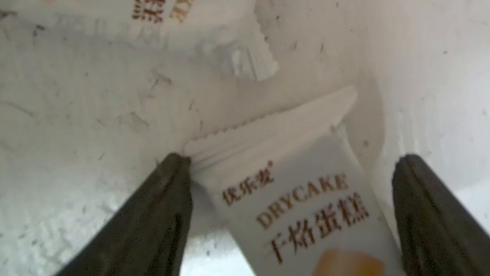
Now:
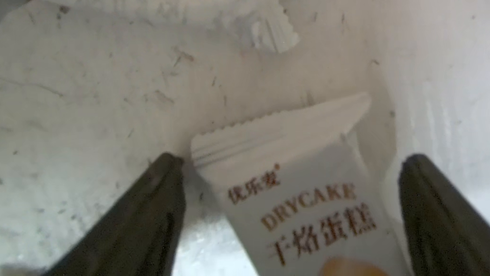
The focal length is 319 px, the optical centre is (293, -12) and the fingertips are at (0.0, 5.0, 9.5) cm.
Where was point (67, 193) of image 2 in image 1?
[30, 217]
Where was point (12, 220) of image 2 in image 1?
out of view
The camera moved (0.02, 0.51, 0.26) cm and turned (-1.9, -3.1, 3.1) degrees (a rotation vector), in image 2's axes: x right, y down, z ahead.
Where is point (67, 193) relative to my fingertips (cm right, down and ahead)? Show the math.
Match in image 1: (30, 217)
Lens distortion: small
With the camera's turn undone = (30, 217) rotated by (1.9, 3.1, -3.1) degrees = (75, 205)
Disparity in y = 205 - 193 = 12 px
Pixels from centre = 205 - (-12) = 217 px
Depth = (focal length * move down - pixels from centre * move ahead) / disparity = (319 * 0.51 - 217 * 0.26) / 12 = (162.69 - 56.42) / 12 = 106.27 / 12 = 8.9 cm
Right of the camera ~ -6.4 cm
Down from the camera ~ 5.4 cm
Offset = (right, down, depth) - fingertips = (-6.4, 5.4, 8.9) - (0.0, 5.0, 9.5) = (-6.4, 0.4, -0.6) cm
Between the fingers? no
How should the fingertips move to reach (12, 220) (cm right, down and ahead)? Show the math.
Match in image 1: out of view, so can't triangulate
Depth ~ 9.2 cm
Right of the camera ~ -8.2 cm
Down from the camera ~ 6.3 cm
Offset = (right, down, depth) - fingertips = (-8.2, 6.3, 9.2) - (0.0, 5.0, 9.5) = (-8.2, 1.3, -0.3) cm
Between the fingers? no
